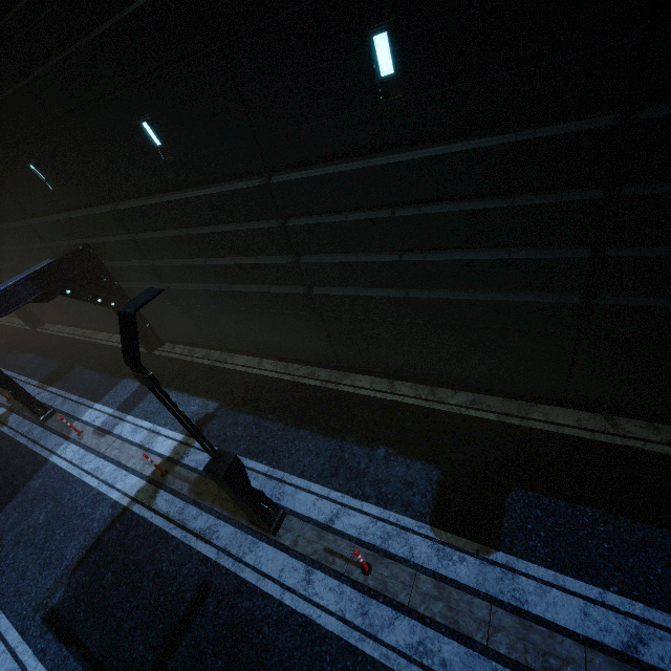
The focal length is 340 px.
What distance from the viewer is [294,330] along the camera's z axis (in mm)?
10570

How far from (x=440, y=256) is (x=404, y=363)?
143 inches

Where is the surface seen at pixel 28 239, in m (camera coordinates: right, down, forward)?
(-12.78, -4.00, 13.98)

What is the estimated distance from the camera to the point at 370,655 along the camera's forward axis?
5.45 m

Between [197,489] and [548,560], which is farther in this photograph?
[197,489]

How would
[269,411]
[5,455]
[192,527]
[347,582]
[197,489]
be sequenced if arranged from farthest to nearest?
[5,455] → [269,411] → [197,489] → [192,527] → [347,582]

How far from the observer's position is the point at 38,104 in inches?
335

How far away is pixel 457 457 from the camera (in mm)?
7543

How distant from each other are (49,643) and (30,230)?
13.8 metres

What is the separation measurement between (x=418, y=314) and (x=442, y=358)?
162 centimetres

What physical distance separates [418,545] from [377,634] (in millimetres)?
1556

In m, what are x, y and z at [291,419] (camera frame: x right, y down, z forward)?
(-1.25, 2.43, 9.67)

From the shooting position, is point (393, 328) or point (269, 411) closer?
point (393, 328)

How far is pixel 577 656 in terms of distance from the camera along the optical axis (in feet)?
15.9

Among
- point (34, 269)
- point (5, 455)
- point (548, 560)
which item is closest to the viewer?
point (548, 560)

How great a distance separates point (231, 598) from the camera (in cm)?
661

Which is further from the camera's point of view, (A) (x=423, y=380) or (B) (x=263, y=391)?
(B) (x=263, y=391)

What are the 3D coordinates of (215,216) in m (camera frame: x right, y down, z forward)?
(-3.02, -2.99, 8.44)

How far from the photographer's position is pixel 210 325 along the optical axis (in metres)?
12.6

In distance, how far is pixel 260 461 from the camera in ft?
29.1

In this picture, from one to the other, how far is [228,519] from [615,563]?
755 centimetres

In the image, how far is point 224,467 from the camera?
596 cm

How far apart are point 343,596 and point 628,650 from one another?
14.0 feet
